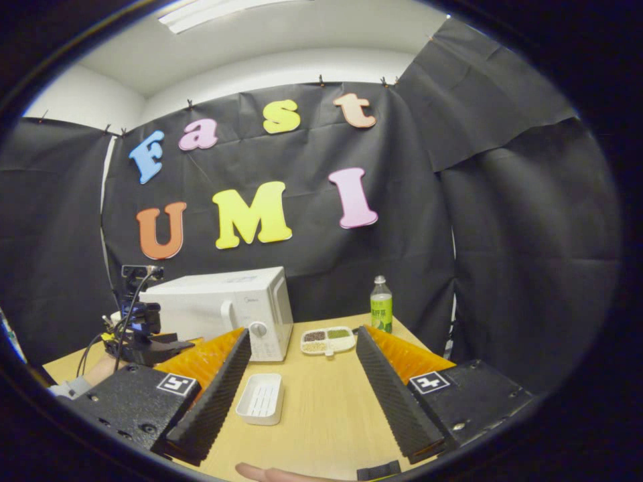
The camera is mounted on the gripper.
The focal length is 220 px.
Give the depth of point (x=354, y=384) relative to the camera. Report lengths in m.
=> Approximately 0.352 m.
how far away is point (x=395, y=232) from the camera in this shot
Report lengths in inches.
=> Looks like 34.9 in.
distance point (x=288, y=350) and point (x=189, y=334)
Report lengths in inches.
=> Straight line: 11.7 in.
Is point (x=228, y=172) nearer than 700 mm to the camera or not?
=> No.
